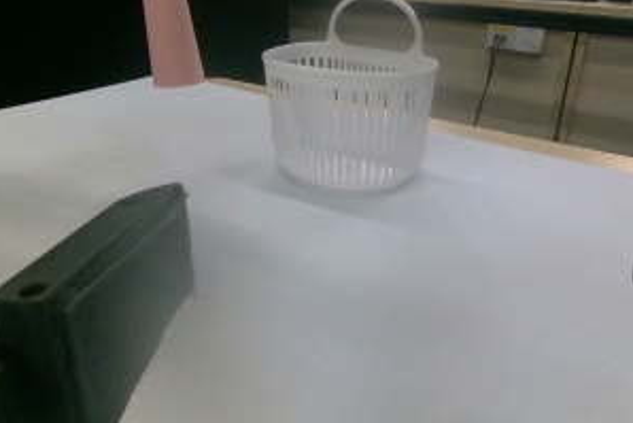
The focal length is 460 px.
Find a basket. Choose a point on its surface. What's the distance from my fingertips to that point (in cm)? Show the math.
Where the fingertips would meet: at (407, 194), depth ≈ 11.2 cm
Basket: at (349, 126), depth ≈ 32.6 cm
Ahead = object depth − fingertip depth = 32.6 − 11.2 = 21.4 cm
Right of the fingertips ≈ -2.4 cm
Down from the fingertips ≈ -3.5 cm
Distance = √(ahead² + right² + down²) = √(21.4² + (-2.4)² + (-3.5)²) = 21.8 cm
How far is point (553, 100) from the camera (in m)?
1.454
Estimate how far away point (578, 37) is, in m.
1.368
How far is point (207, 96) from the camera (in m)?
0.581
